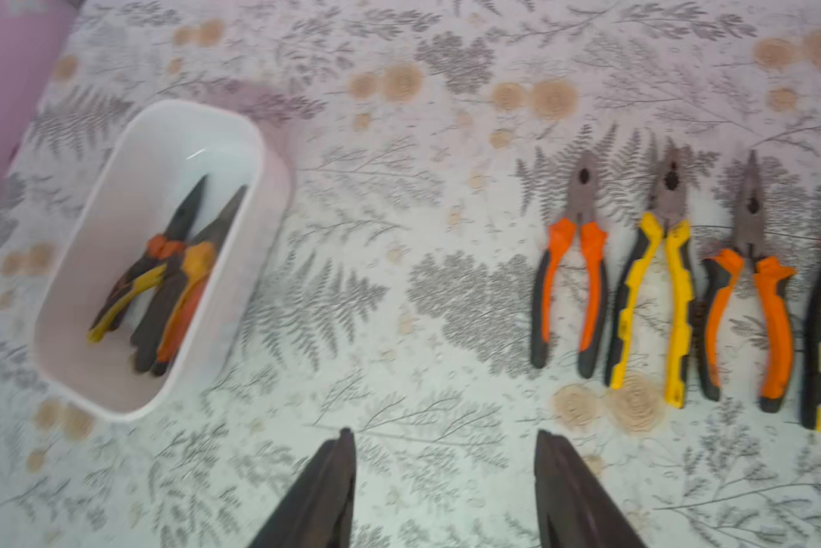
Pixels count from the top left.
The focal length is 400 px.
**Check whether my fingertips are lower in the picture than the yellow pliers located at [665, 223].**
Yes.

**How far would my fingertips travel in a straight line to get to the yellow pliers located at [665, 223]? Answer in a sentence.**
The yellow pliers located at [665, 223] are 10.7 in away.

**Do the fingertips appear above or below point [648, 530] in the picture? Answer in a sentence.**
The fingertips appear above point [648, 530] in the picture.

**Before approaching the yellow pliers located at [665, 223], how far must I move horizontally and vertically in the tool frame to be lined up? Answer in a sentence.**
To center the yellow pliers located at [665, 223] on the tool axis, the gripper moves 6.5 in to the right and 1.5 in down.

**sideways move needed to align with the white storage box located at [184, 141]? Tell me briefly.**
10.5 in to the left, more or less.

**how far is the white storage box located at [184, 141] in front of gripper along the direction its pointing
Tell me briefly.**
About 13.6 in, forward only.

